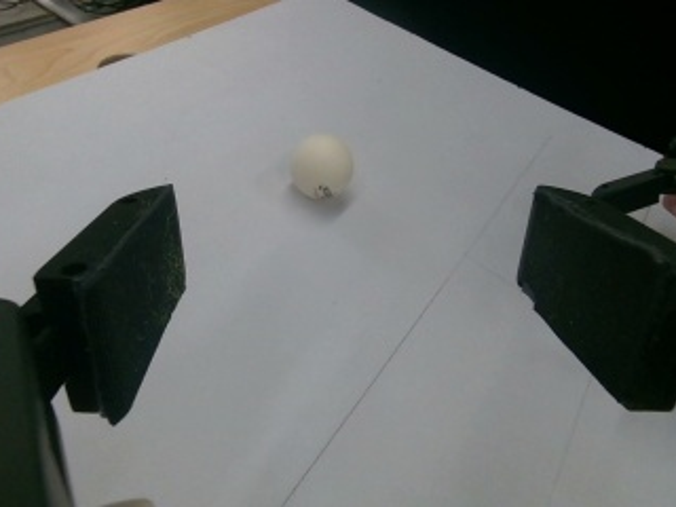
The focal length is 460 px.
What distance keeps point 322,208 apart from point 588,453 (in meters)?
0.195

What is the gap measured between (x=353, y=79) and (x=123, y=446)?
341 millimetres

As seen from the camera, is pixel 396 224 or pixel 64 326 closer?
pixel 64 326

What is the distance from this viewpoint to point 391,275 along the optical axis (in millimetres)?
270

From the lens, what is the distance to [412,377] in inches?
9.07

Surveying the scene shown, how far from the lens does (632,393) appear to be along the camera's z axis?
8.0cm

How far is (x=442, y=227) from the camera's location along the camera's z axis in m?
0.306

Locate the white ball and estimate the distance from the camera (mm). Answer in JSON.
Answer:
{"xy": [322, 165], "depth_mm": 270}

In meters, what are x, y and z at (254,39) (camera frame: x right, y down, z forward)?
(-0.078, -0.199, 0.421)

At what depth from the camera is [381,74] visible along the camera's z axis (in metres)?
0.424

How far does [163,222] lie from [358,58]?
1.278 feet

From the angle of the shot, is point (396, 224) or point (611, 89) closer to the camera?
point (396, 224)

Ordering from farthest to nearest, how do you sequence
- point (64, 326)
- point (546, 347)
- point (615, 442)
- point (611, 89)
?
point (611, 89), point (546, 347), point (615, 442), point (64, 326)

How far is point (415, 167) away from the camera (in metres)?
0.342

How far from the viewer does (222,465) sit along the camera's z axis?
0.610 feet

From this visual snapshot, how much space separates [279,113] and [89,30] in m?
0.221

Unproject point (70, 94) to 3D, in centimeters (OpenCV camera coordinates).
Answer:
(-19.1, -11.4, 31.9)

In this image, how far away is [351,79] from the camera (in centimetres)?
40.8
